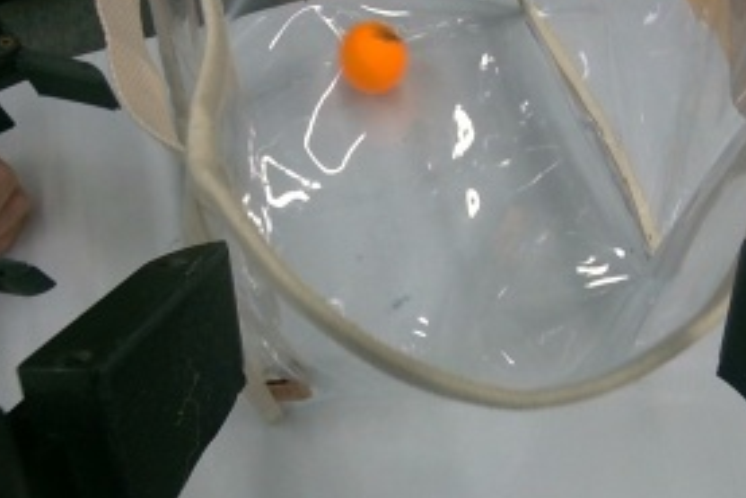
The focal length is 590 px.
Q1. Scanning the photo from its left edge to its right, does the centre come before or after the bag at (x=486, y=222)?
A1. before

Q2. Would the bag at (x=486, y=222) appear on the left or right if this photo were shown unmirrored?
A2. right

